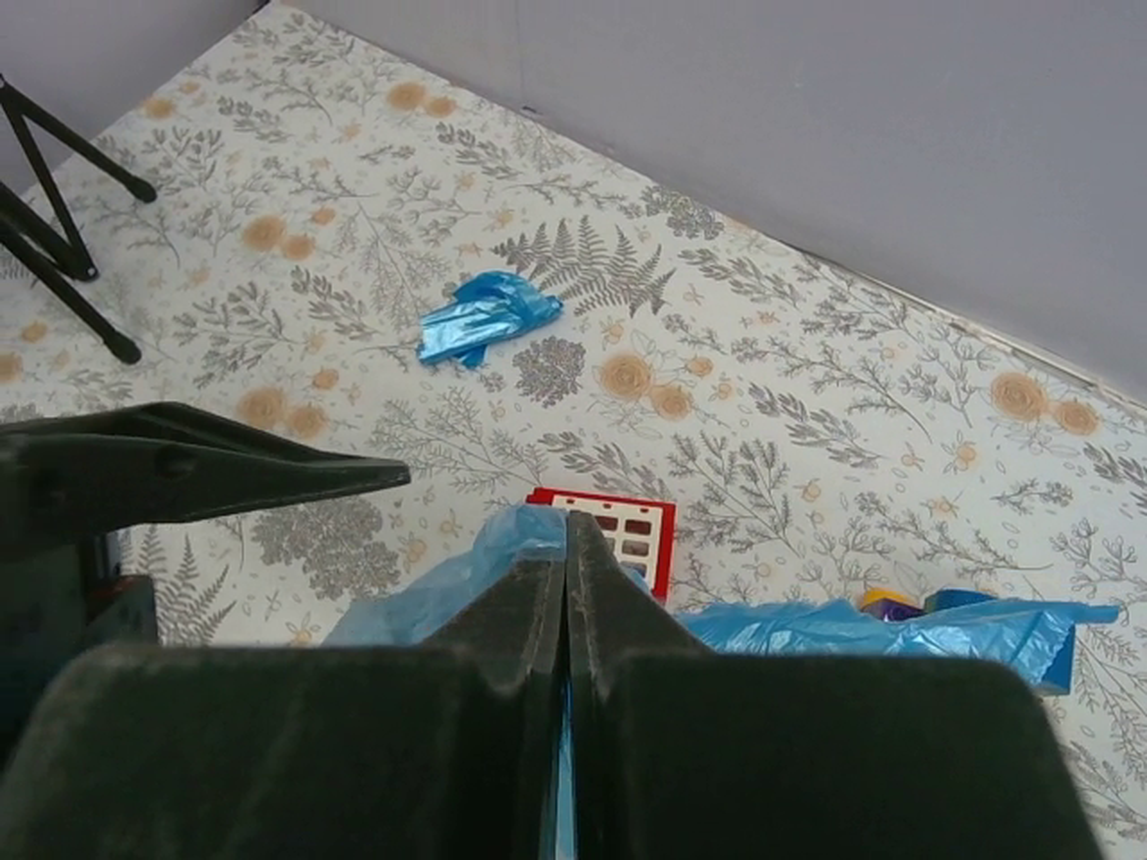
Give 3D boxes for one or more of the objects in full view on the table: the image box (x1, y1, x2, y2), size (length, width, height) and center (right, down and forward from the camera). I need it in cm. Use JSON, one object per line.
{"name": "crumpled blue plastic", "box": [416, 271, 563, 369], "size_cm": [11.4, 4.7, 3.7], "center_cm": [-7.0, -8.8, 55.7]}

